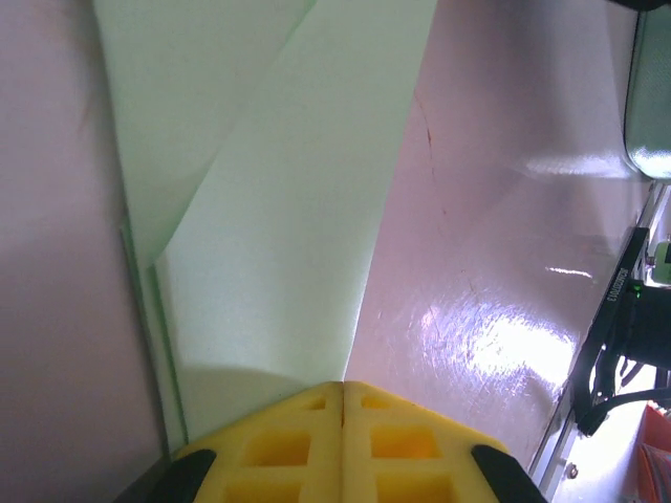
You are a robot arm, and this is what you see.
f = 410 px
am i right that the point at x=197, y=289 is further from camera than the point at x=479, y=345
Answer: no
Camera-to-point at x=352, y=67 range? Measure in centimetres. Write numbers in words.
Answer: nine centimetres
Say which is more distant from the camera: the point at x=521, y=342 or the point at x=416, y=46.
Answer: the point at x=521, y=342
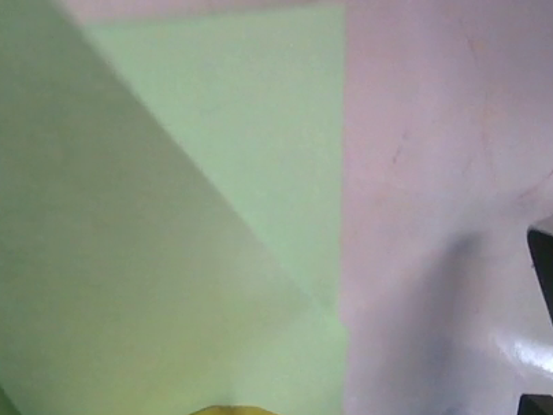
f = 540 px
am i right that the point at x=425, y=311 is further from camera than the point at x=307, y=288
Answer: yes
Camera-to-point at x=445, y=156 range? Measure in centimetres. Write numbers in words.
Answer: thirteen centimetres
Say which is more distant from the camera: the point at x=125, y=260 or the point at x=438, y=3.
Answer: the point at x=438, y=3
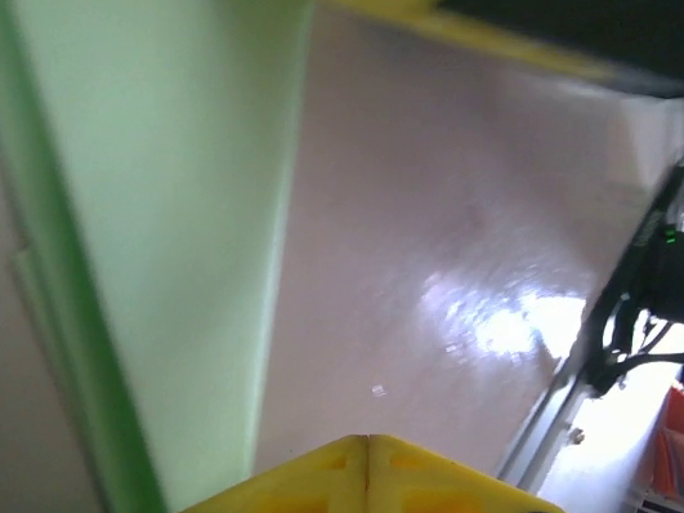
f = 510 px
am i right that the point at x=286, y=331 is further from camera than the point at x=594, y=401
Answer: no
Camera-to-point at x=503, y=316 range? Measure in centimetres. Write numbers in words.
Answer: eighteen centimetres
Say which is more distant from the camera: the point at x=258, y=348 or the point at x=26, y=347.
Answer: the point at x=258, y=348
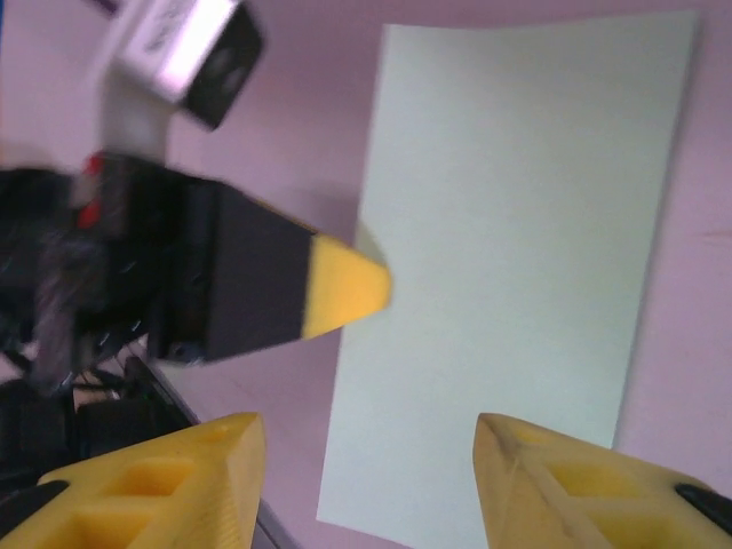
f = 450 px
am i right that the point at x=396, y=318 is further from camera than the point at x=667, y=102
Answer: yes
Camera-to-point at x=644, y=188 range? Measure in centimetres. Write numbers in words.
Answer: fifteen centimetres
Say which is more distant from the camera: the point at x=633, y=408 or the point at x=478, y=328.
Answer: the point at x=478, y=328
